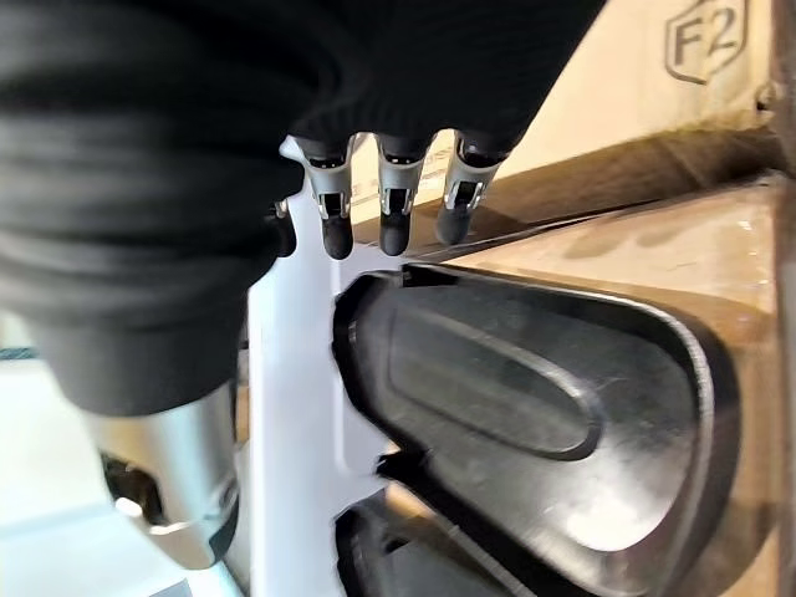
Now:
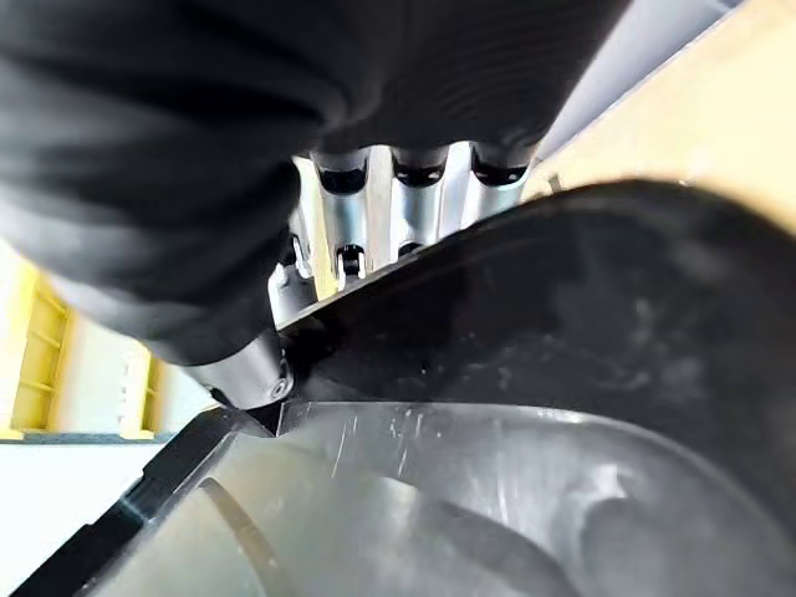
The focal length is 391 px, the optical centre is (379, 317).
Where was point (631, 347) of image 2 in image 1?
moved
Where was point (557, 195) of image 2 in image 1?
moved
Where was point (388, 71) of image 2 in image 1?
on the gripper
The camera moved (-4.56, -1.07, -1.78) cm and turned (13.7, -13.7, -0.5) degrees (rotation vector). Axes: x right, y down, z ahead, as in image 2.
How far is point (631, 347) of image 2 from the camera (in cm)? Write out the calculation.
Match in image 1: it moved, so can't triangulate
Depth ≈ 7.8 cm
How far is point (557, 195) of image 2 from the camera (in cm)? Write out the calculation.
Match in image 1: it moved, so can't triangulate
Depth ≈ 7.0 cm
